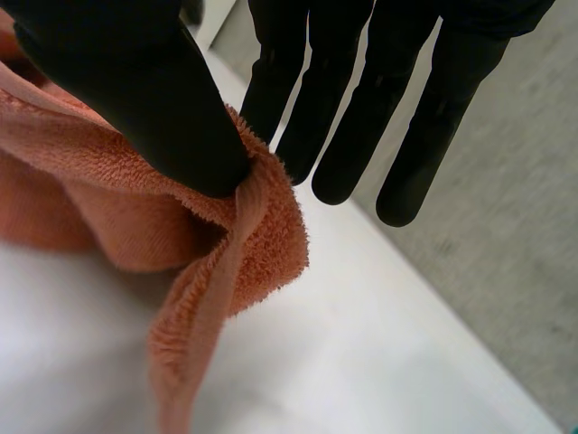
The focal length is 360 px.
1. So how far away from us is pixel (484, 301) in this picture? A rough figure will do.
approx. 62cm
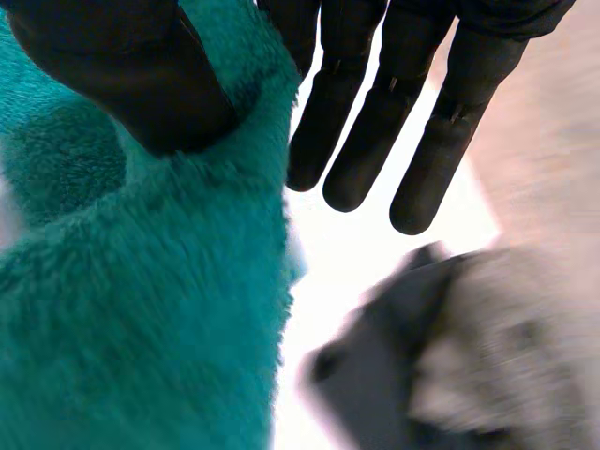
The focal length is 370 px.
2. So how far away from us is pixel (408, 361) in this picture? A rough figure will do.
approx. 26cm
